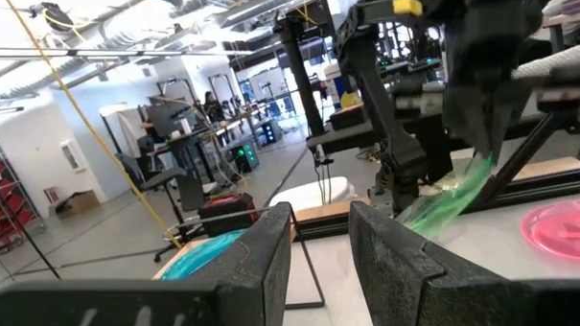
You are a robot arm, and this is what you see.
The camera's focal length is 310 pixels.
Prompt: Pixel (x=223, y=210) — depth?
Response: 2.82 meters.

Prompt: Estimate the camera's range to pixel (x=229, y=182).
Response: 4.60 meters.

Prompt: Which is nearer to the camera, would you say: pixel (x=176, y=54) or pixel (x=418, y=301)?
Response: Pixel (x=418, y=301).

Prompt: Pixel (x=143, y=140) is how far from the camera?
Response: 5.65 meters.

